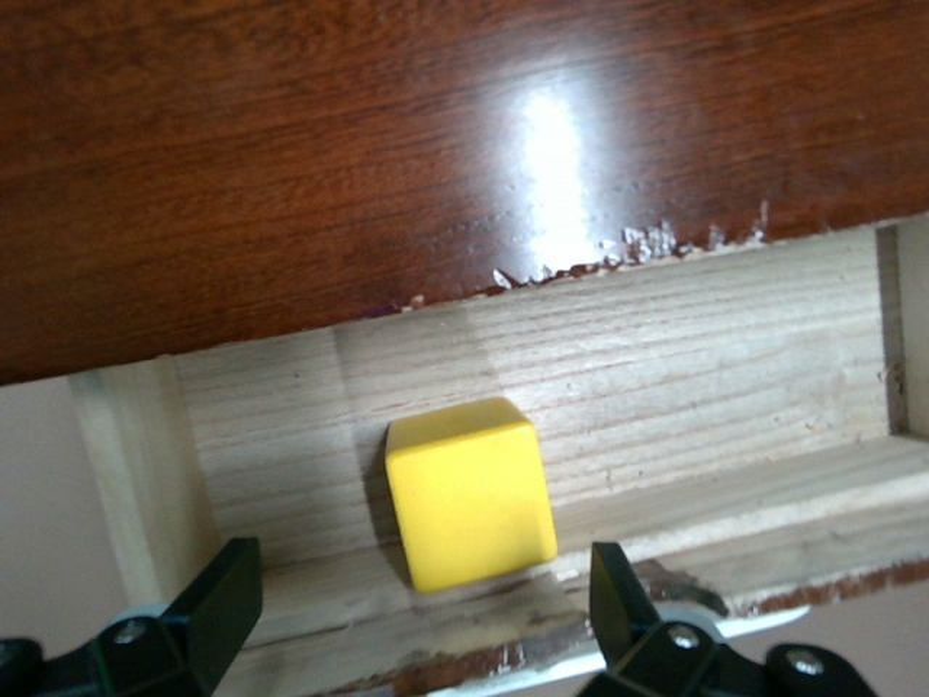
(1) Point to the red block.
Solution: I don't see any red block in this image.
